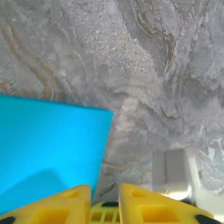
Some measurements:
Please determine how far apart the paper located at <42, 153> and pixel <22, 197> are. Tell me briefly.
The estimated distance from pixel <22, 197> to the paper located at <42, 153> is 3.8 cm.
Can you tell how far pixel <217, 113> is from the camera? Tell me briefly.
Measured from the camera, pixel <217, 113> is 36.3 cm away.
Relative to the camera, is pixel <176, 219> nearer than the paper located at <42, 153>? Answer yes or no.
Yes.
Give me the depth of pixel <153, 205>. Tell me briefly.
The z-distance from the camera to pixel <153, 205> is 7.0 cm.
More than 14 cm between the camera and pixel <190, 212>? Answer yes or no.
No.
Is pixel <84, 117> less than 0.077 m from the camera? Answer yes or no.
No.
